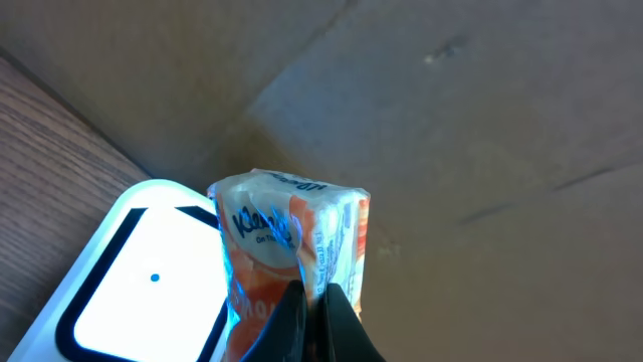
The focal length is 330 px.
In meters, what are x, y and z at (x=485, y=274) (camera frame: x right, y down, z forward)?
(0.114, 0.065, 0.223)

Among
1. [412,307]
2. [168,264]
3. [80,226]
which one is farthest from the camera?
[412,307]

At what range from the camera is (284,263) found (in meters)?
0.100

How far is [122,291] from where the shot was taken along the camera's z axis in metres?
0.152

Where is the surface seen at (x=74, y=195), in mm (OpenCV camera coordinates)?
(-167, 11, 221)

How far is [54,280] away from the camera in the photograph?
0.195 m

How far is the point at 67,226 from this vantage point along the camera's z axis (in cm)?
21.1

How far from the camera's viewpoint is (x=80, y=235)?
213 mm

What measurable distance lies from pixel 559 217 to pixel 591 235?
0.020 m

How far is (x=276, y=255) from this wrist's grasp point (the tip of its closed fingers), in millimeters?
18

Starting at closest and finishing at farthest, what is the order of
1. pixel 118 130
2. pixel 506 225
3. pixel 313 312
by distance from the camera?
pixel 313 312, pixel 506 225, pixel 118 130

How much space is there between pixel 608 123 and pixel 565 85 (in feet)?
0.086

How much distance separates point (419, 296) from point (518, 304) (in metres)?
0.070

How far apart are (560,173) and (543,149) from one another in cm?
1.7

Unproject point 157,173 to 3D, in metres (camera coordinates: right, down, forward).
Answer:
(-0.135, -0.005, 0.271)

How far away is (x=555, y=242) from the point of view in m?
0.188

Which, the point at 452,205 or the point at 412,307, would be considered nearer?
the point at 452,205

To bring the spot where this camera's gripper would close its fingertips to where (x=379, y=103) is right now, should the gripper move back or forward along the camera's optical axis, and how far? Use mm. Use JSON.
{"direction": "forward", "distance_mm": 78}

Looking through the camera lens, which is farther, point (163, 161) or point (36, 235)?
point (163, 161)

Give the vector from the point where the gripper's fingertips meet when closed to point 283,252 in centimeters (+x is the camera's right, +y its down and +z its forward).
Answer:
(-1.0, -1.3, 0.4)

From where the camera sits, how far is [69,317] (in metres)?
0.140

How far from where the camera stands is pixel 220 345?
17.3 centimetres

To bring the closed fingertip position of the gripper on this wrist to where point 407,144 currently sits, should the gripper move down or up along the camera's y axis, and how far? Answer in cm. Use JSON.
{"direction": "up", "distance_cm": 5.4}

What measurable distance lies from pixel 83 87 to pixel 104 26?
62mm

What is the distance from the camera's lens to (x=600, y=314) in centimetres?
20.8

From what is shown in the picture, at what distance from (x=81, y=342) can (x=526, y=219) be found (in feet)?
0.759

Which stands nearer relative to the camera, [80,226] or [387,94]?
[387,94]
